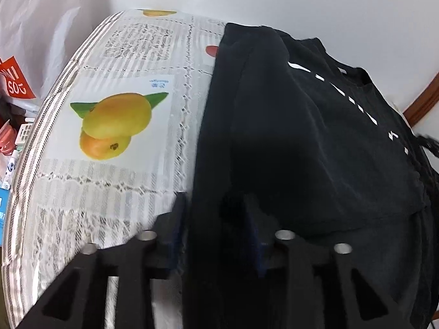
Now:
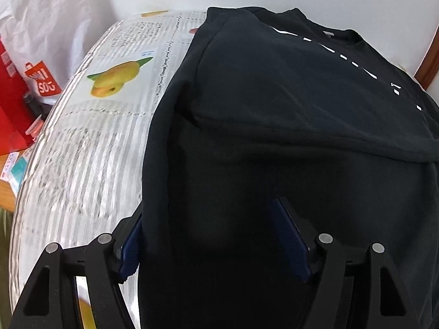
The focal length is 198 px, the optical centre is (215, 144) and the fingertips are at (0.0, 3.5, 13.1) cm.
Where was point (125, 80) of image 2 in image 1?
[132, 132]
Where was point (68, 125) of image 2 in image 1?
[50, 197]
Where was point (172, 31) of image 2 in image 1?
[184, 47]
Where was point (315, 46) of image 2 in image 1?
[329, 89]
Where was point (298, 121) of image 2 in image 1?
[333, 207]
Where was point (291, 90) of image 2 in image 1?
[330, 166]
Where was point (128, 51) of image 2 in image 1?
[127, 69]
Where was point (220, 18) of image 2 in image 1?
[243, 41]
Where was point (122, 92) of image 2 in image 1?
[128, 152]
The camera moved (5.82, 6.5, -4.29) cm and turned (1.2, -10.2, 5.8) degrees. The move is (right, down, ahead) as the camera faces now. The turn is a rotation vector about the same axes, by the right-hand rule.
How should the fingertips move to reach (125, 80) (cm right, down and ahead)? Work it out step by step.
Same point in image 1: (132, 132)
Lens distortion: too large to triangulate
Depth ≈ 19.4 cm
Right of the camera ≈ -10.0 cm
Down from the camera ≈ -7.0 cm
From the fingertips = (right, down, depth) - fingertips = (-10.0, -7.0, 19.4) - (0.0, 3.5, 13.1) = (-10.0, -10.5, 6.3) cm
If I closed now, would that point be between the fingertips? no
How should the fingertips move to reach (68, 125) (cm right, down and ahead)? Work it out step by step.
Same point in image 1: (50, 197)
Lens distortion: too large to triangulate
Depth ≈ 15.6 cm
Right of the camera ≈ -14.6 cm
Down from the camera ≈ -1.9 cm
From the fingertips = (right, down, depth) - fingertips = (-14.6, -1.9, 15.6) - (0.0, 3.5, 13.1) = (-14.6, -5.4, 2.5) cm
If I closed now, would that point be between the fingertips? no
